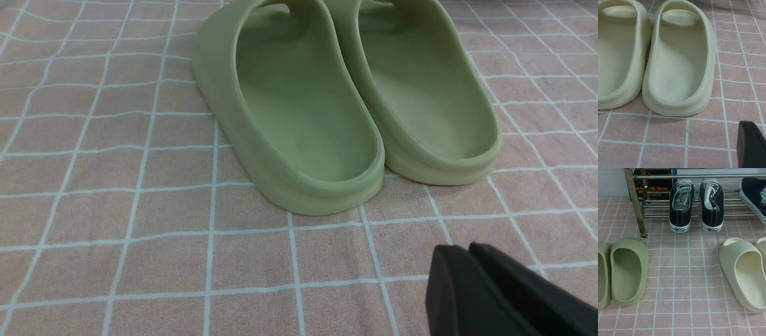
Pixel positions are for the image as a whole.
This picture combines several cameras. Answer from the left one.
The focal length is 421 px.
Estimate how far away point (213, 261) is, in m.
0.244
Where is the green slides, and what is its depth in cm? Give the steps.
Position in the image: (299, 107)
Edges: (224, 132), (352, 80)
Size in pixels = sqrt((352 - 224)**2 + (132 - 80)**2) = 138 px
Real size ~ 10.0 cm
Distance from the camera = focal length * real size / size in pixels = 421 * 10.0 / 138 = 30.5 cm
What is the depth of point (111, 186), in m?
0.281
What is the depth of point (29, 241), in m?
0.248
